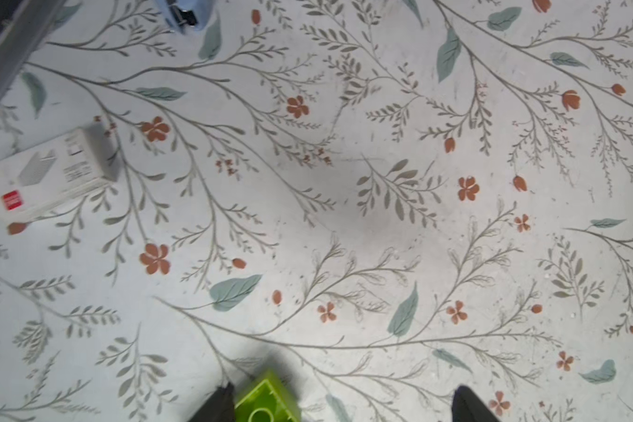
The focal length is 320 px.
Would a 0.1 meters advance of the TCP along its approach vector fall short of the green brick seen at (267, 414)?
no

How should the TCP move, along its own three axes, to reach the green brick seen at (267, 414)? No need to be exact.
left 4 centimeters, down 8 centimeters, forward 5 centimeters

